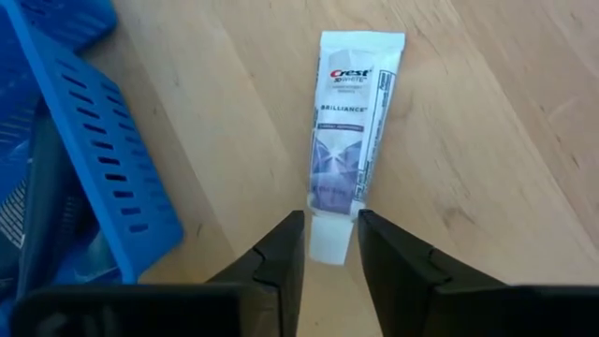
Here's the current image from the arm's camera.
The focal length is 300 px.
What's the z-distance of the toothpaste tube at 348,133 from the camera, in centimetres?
12.3cm
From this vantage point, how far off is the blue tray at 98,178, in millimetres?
101mm
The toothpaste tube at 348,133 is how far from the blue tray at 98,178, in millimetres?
92mm
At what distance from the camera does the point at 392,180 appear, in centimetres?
13.5cm
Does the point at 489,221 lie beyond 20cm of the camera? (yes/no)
no
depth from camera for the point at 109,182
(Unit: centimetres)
10.7cm
